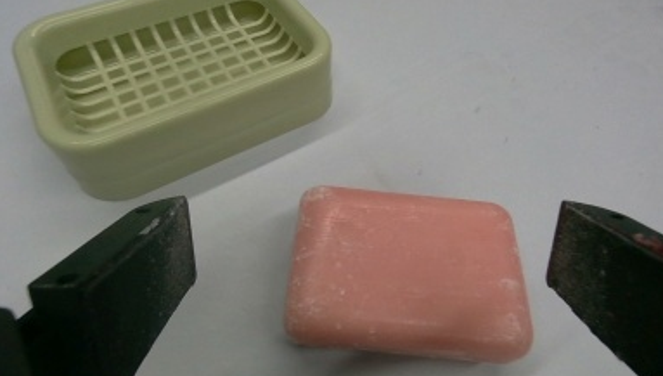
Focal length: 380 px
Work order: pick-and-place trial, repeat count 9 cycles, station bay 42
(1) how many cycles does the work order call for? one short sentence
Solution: The work order calls for 9 cycles.
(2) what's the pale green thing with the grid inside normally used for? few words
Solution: Holding and draining bar soap
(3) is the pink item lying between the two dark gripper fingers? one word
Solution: Yes
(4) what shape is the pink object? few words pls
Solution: Rectangular with rounded corners
(5) Quick check: how far is the slotted grid floor @ x=168, y=78 from the soap @ x=409, y=271 in inches? Number only.
Solution: 5.4
